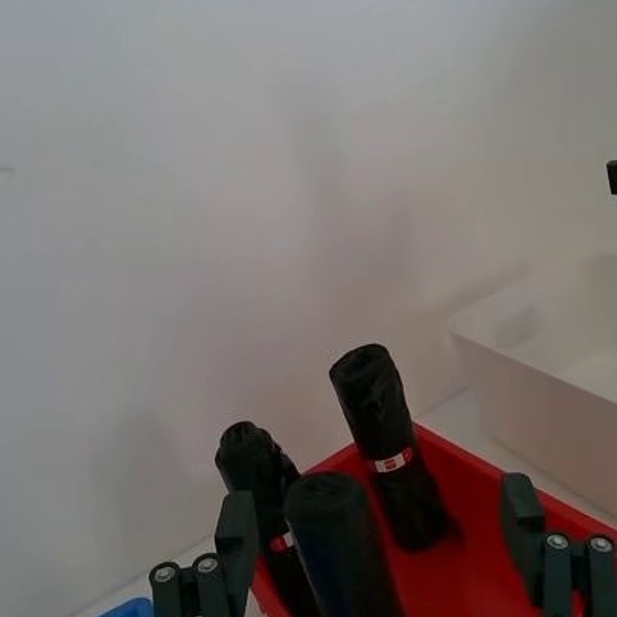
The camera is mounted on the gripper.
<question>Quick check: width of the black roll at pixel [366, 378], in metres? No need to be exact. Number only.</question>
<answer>0.04</answer>
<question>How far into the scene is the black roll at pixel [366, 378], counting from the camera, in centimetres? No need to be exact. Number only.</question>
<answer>40</answer>
